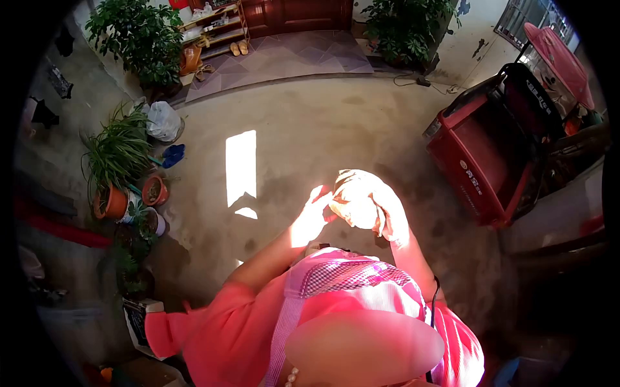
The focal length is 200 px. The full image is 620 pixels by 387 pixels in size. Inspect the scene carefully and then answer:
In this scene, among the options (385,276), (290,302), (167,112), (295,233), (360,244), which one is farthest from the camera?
(167,112)

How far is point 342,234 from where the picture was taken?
124.5cm

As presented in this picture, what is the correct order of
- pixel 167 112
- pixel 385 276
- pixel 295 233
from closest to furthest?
pixel 385 276 → pixel 295 233 → pixel 167 112

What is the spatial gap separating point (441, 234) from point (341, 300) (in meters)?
1.38

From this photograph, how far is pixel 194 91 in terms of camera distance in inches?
59.61

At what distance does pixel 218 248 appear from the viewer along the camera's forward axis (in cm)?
127.2

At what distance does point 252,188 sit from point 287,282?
1.19 metres

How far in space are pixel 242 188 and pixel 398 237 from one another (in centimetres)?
122.2

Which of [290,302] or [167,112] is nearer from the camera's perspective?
[290,302]

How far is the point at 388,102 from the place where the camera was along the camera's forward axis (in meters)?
1.60

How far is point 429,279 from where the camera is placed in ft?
1.10

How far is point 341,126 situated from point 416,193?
83.3cm

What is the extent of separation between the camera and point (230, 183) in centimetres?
138.0

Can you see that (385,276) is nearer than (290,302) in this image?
No

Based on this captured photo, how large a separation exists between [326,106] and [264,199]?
0.99 meters

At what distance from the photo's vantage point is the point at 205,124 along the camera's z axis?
5.178 ft

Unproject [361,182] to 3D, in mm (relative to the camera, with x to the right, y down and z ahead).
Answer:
(97, -14, 393)

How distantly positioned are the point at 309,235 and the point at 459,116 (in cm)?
113.2

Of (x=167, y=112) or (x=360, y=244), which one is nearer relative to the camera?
(x=360, y=244)

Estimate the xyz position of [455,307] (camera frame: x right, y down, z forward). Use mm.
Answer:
(1174, 973, 1099)

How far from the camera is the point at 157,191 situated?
1267 mm

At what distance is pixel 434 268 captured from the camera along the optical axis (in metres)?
1.26

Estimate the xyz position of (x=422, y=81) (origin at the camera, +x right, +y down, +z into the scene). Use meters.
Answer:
(1.132, -1.120, 1.595)
